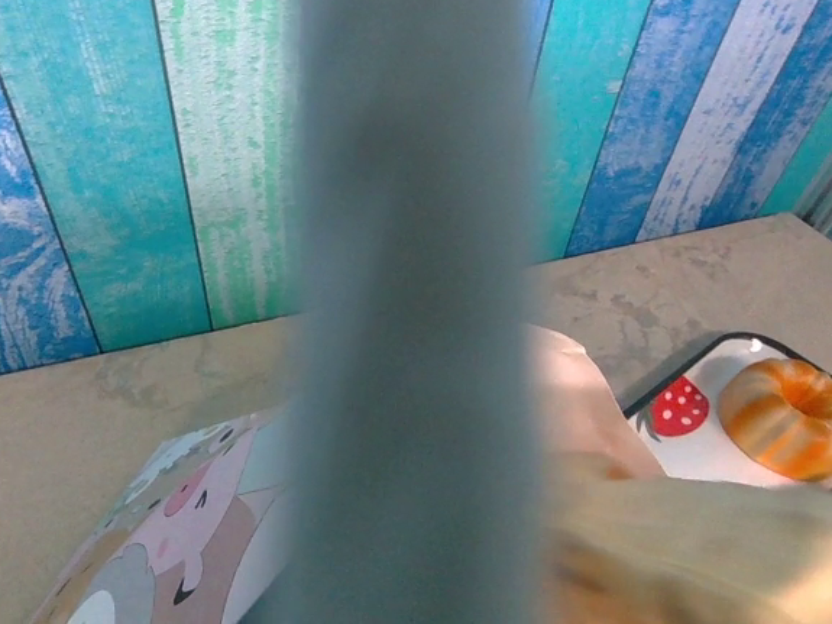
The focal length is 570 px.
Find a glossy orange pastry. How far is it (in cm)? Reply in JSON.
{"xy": [776, 406], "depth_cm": 40.8}
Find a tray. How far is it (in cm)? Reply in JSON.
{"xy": [695, 449], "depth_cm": 43.0}
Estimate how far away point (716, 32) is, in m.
0.493
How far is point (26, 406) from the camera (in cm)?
42.7
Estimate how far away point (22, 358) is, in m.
0.466
